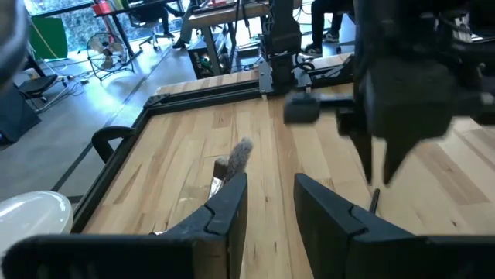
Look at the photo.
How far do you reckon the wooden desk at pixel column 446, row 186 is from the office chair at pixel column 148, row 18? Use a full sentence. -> The 3D distance between the wooden desk at pixel column 446, row 186 and the office chair at pixel column 148, row 18 comes to 404.5 cm.
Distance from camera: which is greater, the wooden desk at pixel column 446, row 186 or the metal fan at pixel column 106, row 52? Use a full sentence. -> Of the two, the wooden desk at pixel column 446, row 186 and the metal fan at pixel column 106, row 52, the farther is the metal fan.
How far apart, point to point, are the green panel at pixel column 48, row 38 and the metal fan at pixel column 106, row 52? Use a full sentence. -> The 3D distance between the green panel at pixel column 48, row 38 and the metal fan at pixel column 106, row 52 comes to 77.9 cm.
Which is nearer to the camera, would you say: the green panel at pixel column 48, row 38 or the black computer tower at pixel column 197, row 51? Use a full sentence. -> Weighing the green panel at pixel column 48, row 38 against the black computer tower at pixel column 197, row 51 for camera distance, the nearer is the black computer tower.
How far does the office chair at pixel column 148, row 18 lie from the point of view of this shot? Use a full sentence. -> The estimated depth of the office chair at pixel column 148, row 18 from the camera is 353.0 cm.
